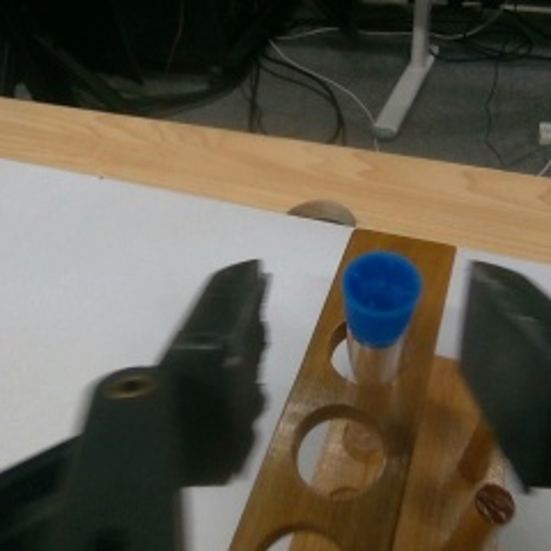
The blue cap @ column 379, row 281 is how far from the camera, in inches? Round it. around 4 in
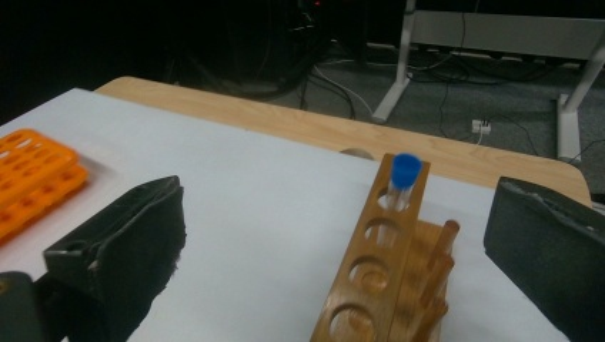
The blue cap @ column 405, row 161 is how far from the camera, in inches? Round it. around 7 in
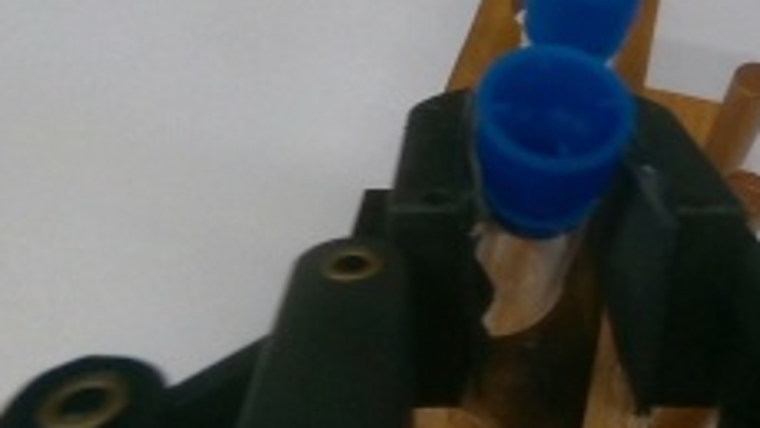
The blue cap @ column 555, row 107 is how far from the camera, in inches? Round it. around 3 in
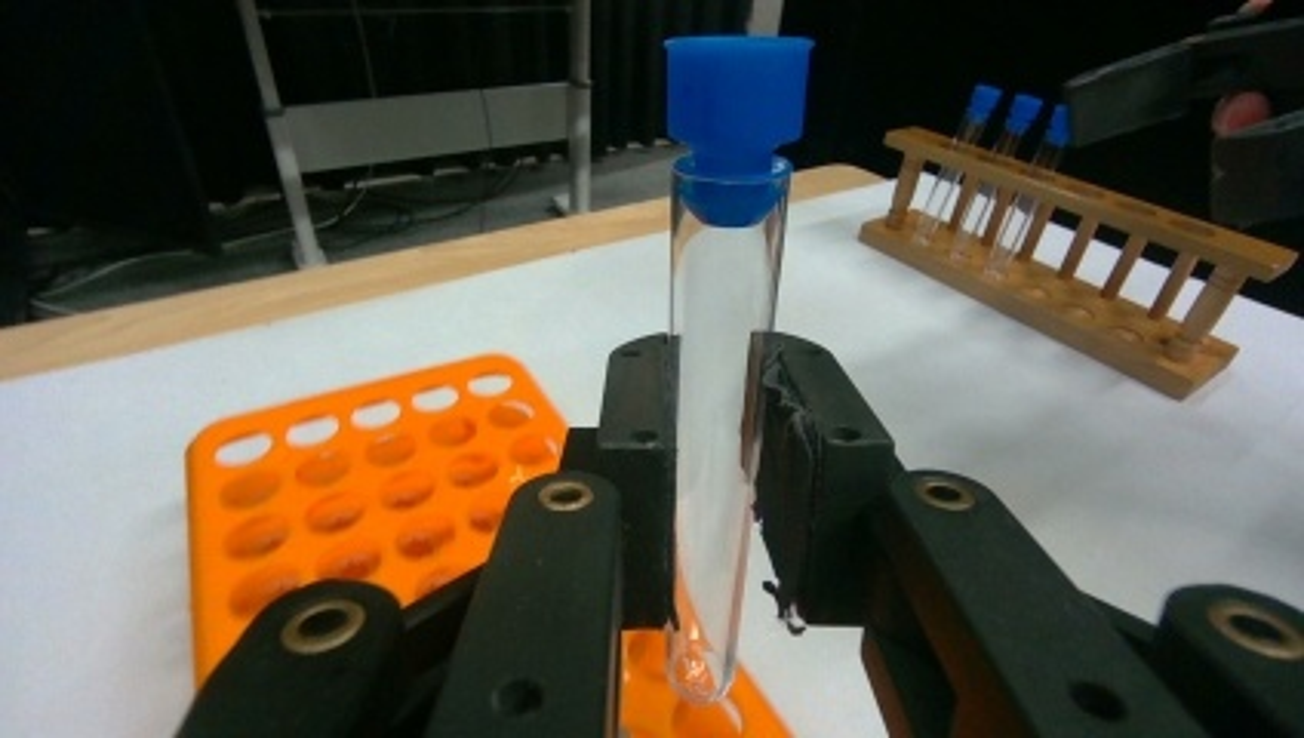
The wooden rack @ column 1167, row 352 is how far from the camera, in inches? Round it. around 15 in
